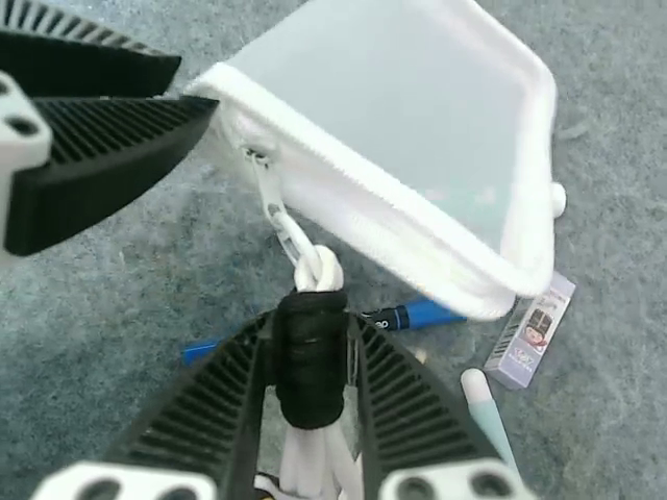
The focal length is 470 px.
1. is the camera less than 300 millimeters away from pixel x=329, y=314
yes
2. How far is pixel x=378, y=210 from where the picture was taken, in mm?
Maybe 150 millimeters.
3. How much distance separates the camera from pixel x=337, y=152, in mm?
The camera is 144 millimeters from pixel x=337, y=152.
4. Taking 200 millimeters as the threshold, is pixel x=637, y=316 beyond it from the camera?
yes
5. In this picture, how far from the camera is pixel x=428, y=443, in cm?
Roughly 8.5 centimeters from the viewpoint.
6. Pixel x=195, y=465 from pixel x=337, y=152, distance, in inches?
Roughly 3.8 inches in a straight line.
